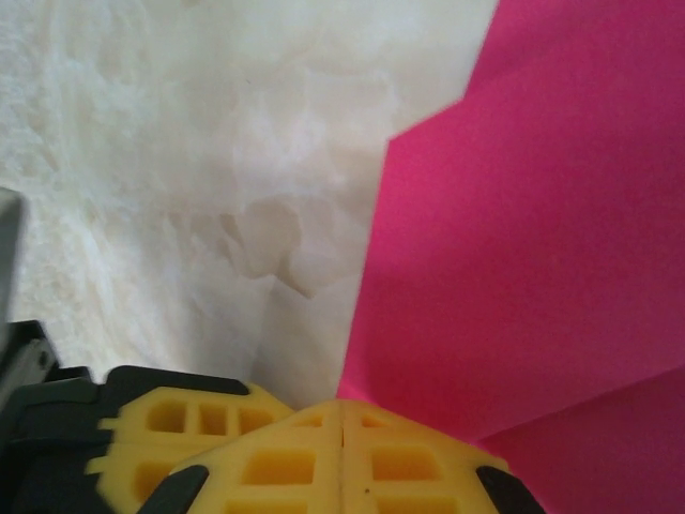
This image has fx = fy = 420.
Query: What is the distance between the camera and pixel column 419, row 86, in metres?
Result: 0.08 metres
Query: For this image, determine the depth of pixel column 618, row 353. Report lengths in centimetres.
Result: 7 centimetres
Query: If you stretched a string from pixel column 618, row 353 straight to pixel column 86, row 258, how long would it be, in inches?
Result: 10 inches
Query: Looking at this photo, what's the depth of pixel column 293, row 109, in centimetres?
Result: 11 centimetres
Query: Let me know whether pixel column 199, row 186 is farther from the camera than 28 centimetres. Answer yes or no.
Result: no
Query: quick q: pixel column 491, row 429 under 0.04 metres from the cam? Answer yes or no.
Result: no
